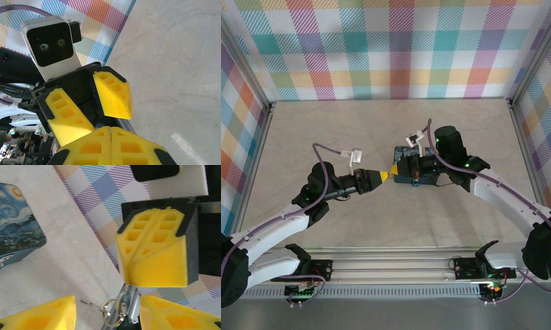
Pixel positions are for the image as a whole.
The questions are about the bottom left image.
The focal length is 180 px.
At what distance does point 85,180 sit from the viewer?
0.735 metres

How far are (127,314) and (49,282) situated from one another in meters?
0.337

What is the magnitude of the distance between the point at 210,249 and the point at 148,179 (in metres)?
0.080

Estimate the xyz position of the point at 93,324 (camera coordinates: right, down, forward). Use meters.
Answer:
(-0.042, 0.188, 0.436)

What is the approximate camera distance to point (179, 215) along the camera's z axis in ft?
0.405

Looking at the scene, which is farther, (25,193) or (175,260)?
(25,193)

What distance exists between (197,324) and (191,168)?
4.82 inches

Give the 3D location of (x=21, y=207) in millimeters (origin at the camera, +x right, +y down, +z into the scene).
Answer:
(-159, -72, 308)

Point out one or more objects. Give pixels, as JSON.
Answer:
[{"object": "key", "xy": [105, 308]}]

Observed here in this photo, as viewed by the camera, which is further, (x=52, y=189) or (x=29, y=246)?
(x=52, y=189)

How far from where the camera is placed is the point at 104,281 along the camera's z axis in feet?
1.907

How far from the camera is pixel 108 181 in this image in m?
0.711

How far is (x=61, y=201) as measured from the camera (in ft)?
1.980

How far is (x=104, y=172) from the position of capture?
0.707 m

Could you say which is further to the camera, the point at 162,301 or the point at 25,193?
the point at 25,193

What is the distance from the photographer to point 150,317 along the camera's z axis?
0.249ft

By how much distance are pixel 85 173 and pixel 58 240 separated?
38.5 centimetres

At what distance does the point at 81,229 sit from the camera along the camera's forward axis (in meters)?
0.618
